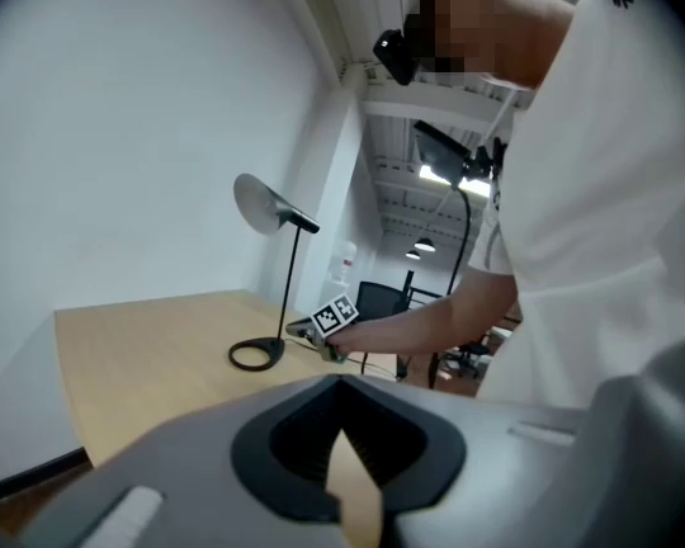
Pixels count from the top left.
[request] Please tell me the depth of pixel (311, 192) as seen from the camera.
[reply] Roughly 1.3 metres.
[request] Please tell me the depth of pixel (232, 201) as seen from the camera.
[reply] Roughly 0.9 metres.
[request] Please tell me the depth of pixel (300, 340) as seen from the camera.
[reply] Roughly 0.7 metres.
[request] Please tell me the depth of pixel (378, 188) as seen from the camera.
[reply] Roughly 3.9 metres.
